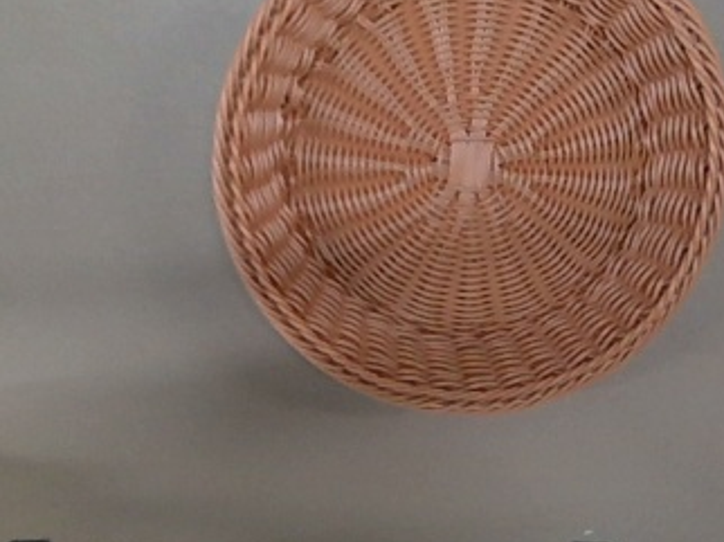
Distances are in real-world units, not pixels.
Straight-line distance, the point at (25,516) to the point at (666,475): 44.1 centimetres.
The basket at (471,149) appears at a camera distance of 52.9 centimetres.
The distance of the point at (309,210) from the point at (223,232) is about 5.7 centimetres.
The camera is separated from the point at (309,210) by 53.9 centimetres.
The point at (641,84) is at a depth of 51.3 centimetres.
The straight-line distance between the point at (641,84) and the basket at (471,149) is 10.8 centimetres.
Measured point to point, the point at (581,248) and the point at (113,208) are 29.4 centimetres apart.
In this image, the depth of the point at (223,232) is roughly 55.1 centimetres.
